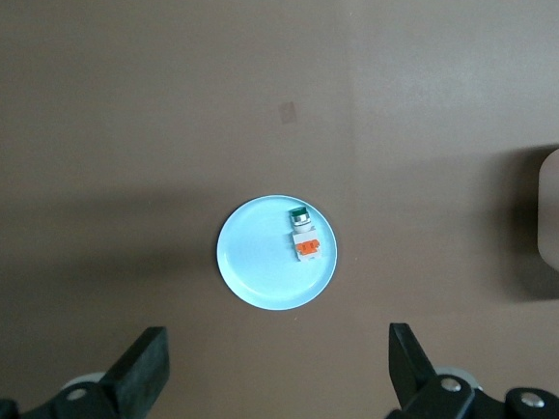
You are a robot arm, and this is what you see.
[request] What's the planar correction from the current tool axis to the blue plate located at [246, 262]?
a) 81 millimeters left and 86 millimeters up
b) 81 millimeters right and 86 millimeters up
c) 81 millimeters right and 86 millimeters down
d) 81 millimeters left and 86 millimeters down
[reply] d
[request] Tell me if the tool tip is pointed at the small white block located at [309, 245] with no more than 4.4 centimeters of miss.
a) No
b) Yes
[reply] a
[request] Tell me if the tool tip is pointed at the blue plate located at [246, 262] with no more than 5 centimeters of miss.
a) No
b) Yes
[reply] a
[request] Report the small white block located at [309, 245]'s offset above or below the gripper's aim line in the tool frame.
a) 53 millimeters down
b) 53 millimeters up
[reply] a
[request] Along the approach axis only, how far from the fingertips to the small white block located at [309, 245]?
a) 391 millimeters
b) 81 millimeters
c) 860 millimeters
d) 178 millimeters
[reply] a
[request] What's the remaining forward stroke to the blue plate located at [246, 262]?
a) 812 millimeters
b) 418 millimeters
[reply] b
